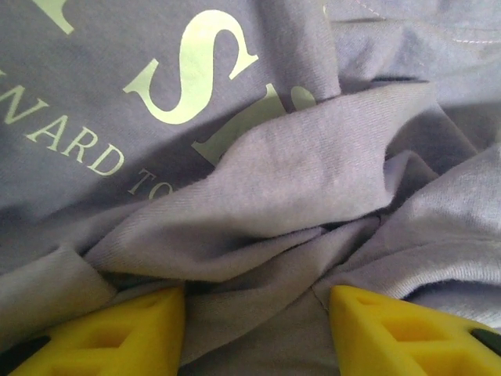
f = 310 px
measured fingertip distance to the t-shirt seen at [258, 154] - 4.6 centimetres
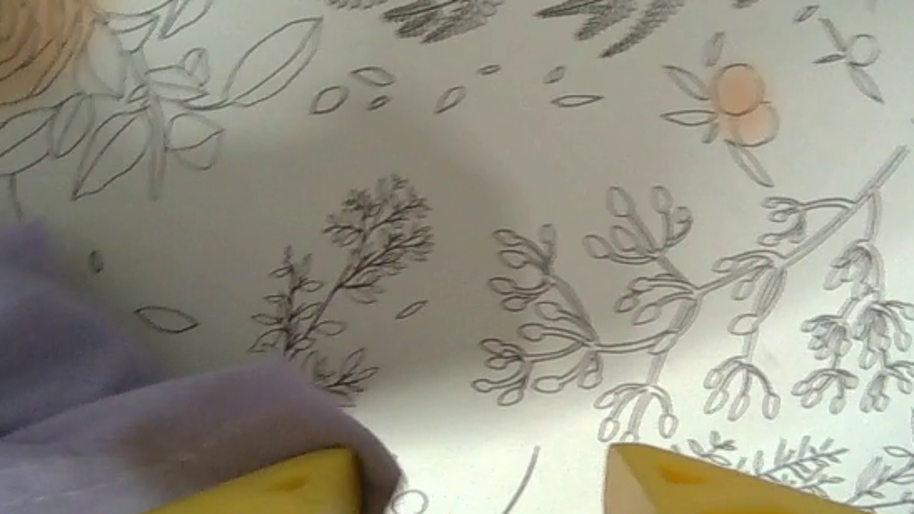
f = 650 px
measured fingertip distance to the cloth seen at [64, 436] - 6.1 centimetres
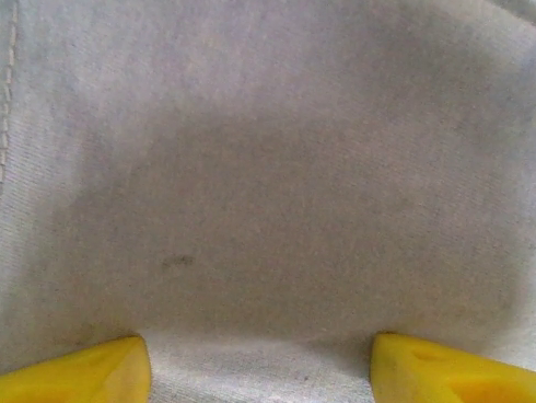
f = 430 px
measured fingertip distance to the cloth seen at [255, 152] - 4.4 centimetres
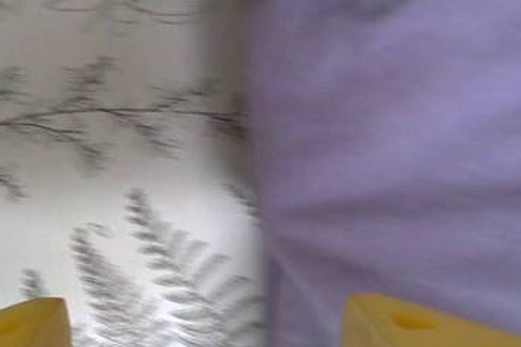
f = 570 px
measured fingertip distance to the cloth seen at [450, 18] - 9.7 centimetres
